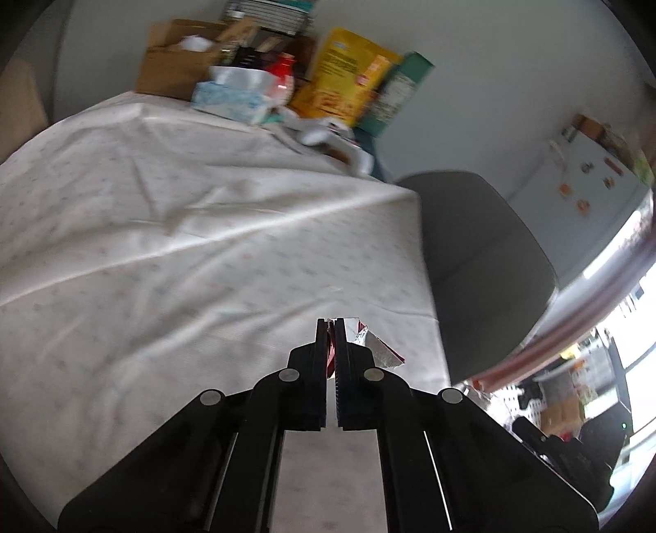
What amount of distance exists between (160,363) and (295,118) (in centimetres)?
51.7

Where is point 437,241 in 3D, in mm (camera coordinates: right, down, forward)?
(256, -50, 549)

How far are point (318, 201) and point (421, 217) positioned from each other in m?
0.34

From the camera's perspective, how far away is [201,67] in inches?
13.23

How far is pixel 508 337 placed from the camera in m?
0.35

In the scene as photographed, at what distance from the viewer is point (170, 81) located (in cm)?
33.9

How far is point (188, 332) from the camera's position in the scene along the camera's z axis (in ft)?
0.54

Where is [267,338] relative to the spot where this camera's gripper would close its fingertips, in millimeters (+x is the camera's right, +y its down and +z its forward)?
(-50, 27, 65)

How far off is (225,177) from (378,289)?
234mm

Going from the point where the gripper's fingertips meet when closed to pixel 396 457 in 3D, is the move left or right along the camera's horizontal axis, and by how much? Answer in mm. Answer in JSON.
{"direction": "right", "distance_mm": 16}

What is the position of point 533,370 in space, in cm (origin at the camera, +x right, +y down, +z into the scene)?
(112.8, 58.9, 94.7)

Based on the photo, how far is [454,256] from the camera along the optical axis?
1.737ft

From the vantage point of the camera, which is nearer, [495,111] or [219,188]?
[219,188]

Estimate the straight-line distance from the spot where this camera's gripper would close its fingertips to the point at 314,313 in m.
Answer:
0.10

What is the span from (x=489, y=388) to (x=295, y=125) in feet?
5.37

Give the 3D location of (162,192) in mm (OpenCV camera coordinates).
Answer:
(-181, -77, 226)

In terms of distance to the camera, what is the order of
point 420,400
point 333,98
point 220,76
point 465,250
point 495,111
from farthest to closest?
1. point 495,111
2. point 333,98
3. point 465,250
4. point 220,76
5. point 420,400

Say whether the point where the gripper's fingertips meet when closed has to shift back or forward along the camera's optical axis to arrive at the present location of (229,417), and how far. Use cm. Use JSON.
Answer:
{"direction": "back", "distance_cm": 6.5}

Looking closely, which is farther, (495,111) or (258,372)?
(495,111)

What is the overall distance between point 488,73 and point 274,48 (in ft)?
2.60

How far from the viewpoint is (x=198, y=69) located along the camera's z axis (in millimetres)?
337

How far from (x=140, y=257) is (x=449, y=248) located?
573 millimetres

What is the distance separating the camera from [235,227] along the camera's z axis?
242 mm

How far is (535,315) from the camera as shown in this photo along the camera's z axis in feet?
1.12

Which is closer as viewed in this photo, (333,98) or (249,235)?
(249,235)

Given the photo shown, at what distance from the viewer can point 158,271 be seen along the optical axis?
0.18 metres

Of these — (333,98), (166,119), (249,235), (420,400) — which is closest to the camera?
(420,400)
